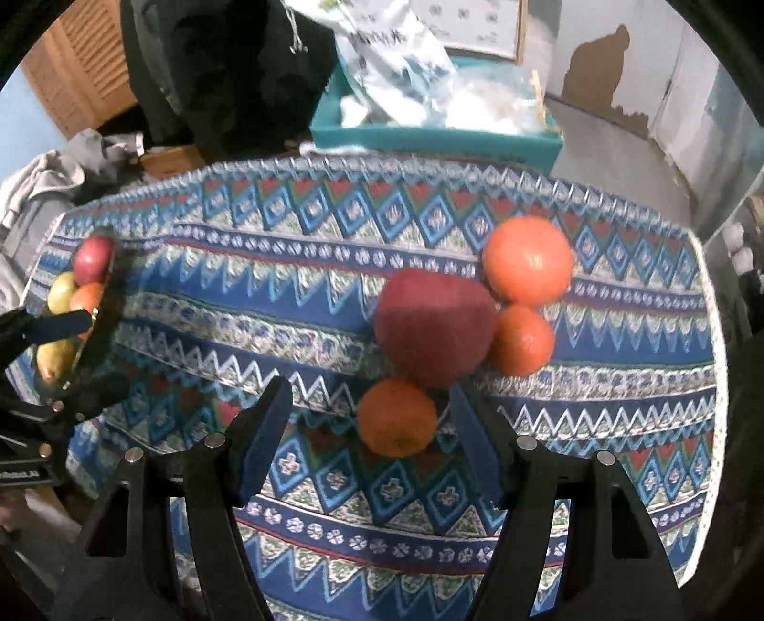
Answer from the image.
(1) What's the grasp width for the small round orange at <397, 418>, in cm? Tell me briefly.
Solution: 4.5 cm, roughly.
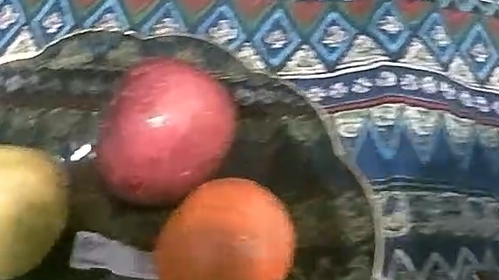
(2) What's the grasp width for the red apple at <168, 140>, in cm? Tell me briefly.
Solution: 5.8 cm, roughly.
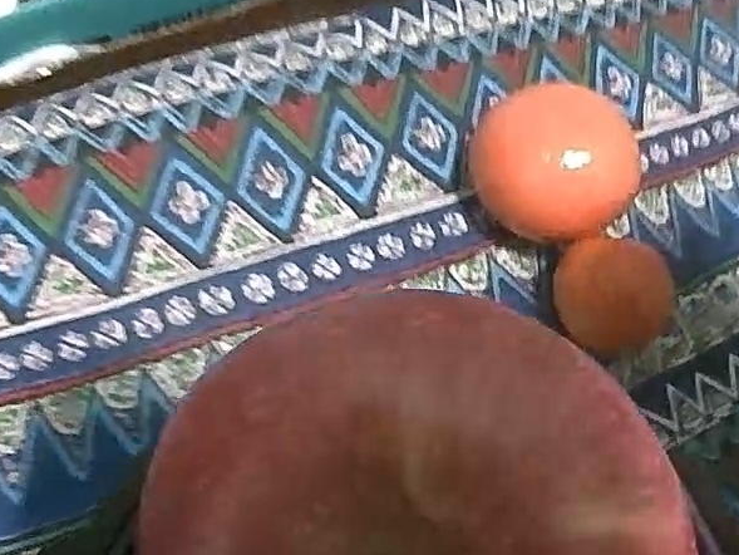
(3) What's the grasp width for the small orange at <614, 293>, in cm? Tell me briefly.
Solution: 4.7 cm, roughly.
